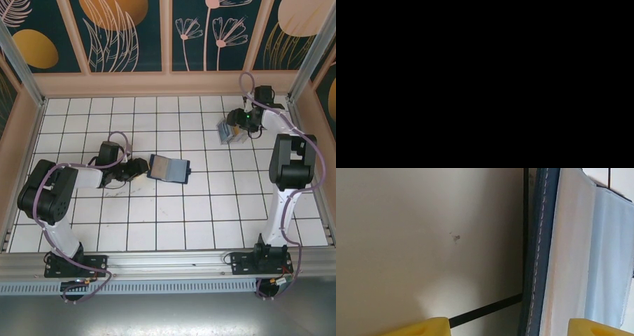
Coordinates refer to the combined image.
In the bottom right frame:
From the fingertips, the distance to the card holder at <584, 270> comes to 7.0 centimetres.
